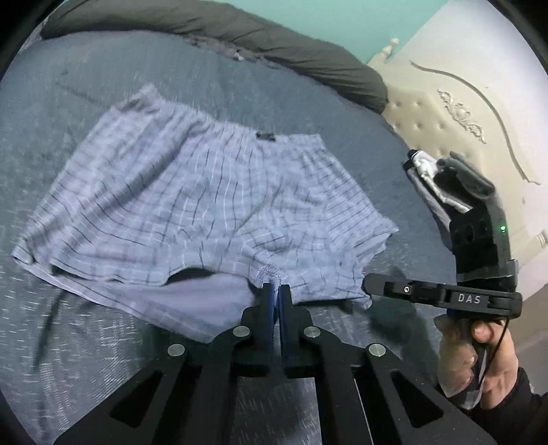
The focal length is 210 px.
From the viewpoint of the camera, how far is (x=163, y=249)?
138 mm

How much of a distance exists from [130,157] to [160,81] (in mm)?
195

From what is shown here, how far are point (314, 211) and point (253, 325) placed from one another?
0.184 meters

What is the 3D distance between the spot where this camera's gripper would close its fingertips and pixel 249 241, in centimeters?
5.5

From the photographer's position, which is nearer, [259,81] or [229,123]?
[229,123]

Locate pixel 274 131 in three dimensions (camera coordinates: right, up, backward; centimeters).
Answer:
(0.2, 15.8, -30.1)

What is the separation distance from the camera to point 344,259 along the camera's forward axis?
8.80 inches

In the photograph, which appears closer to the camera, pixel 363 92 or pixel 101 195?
pixel 101 195

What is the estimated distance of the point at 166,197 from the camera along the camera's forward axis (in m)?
0.158

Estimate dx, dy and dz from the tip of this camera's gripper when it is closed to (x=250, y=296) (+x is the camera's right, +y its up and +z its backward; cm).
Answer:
(-1.6, -1.2, -1.5)

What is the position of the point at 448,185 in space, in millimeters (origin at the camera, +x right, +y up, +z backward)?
(542, 146, -470)

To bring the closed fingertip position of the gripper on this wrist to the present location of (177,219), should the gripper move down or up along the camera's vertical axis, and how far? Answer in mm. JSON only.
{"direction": "up", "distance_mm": 45}

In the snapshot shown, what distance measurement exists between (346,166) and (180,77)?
35.3cm

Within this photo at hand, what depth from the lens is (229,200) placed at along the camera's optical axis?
0.188 m

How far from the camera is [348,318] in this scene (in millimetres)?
182

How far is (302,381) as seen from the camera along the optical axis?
0.128 metres

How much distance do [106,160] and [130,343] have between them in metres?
0.154

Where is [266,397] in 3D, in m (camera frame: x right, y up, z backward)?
(-0.005, -0.114, -0.112)

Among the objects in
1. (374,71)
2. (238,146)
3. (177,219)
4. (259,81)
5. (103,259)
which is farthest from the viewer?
(374,71)

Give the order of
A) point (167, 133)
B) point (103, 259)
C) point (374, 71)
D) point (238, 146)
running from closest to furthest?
point (103, 259) < point (167, 133) < point (238, 146) < point (374, 71)

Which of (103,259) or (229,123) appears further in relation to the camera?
(229,123)

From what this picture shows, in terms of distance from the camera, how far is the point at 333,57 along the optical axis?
67.1 cm

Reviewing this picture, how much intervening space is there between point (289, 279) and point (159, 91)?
1.002ft

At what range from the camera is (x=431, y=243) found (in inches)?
16.08

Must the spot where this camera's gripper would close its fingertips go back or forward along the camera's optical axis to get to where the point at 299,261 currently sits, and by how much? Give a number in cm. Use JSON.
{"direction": "forward", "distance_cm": 6.3}

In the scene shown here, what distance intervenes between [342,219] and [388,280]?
0.346 ft

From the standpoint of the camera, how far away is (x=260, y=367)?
2.47 inches
